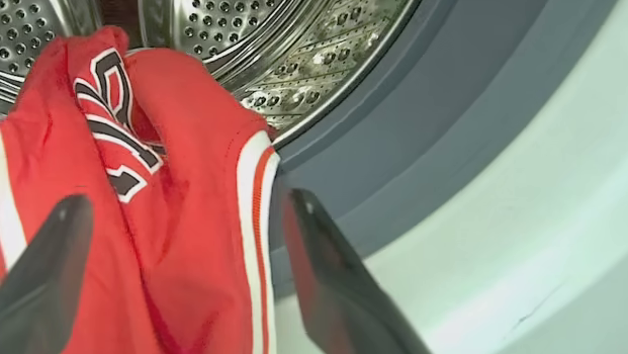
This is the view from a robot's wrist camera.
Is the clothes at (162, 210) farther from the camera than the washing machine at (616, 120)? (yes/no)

no

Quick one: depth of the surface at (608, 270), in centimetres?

23.6cm

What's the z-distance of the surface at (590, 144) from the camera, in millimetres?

213mm

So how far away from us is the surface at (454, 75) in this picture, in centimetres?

19.8cm

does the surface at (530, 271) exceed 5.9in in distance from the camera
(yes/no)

yes

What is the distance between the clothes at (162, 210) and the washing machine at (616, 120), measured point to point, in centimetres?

17.2cm

